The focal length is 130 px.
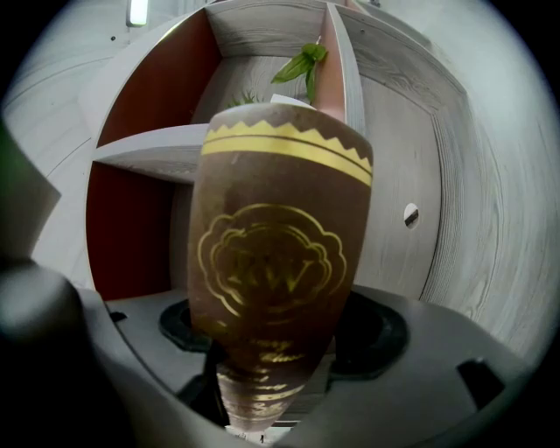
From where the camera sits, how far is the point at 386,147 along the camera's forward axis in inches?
7.15

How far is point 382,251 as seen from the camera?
18.6 cm

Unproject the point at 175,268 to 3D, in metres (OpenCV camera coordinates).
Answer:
(-0.182, 0.084, 0.186)

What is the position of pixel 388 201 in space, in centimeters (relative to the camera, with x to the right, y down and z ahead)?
(18.4, -3.1, 18.6)

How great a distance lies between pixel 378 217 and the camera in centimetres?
18.7

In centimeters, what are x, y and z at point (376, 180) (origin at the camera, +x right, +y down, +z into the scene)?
(16.0, -6.5, 18.5)

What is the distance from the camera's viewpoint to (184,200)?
0.608ft

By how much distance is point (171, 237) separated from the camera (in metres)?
0.182

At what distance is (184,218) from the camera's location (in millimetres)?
186

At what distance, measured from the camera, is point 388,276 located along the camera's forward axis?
0.182m

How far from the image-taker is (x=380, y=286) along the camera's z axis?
0.183 m

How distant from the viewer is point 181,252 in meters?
0.186
